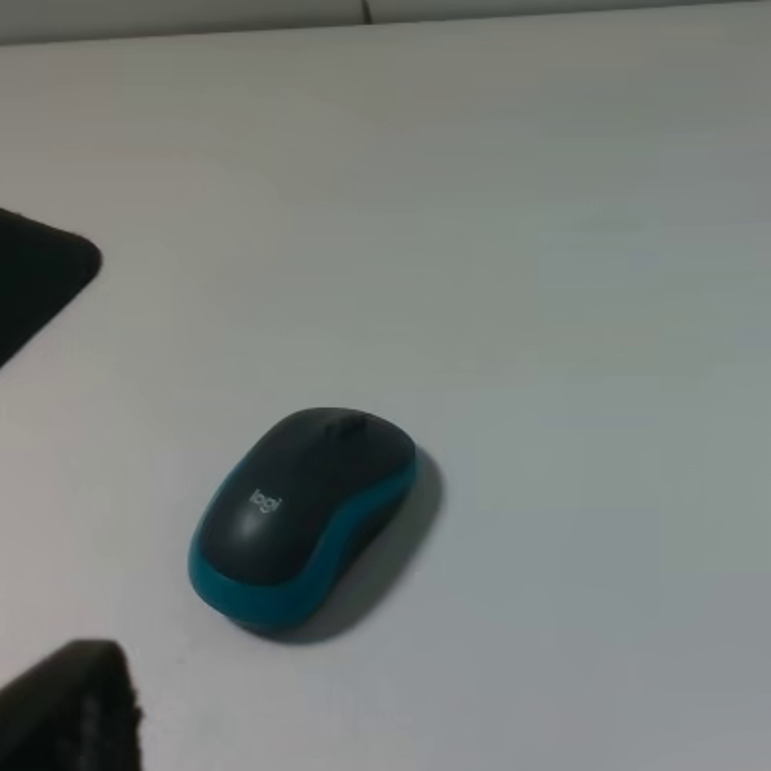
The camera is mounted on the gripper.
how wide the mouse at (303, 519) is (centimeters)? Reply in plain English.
A gripper closing on the mouse at (303, 519) needs an opening of about 5.5cm.
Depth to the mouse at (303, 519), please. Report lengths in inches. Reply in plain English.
The distance from the camera to the mouse at (303, 519) is 15.7in.
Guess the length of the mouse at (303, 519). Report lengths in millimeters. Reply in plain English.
The real-world length of the mouse at (303, 519) comes to approximately 94mm.
